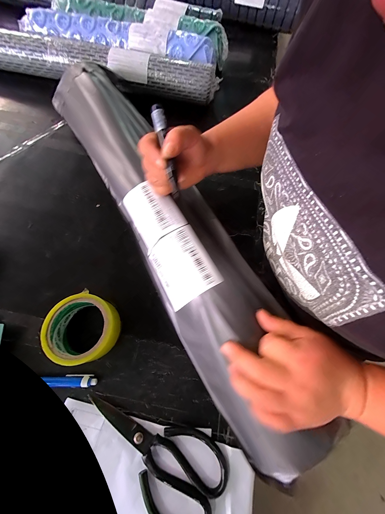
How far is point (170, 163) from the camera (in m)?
0.251
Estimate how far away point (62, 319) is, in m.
0.284
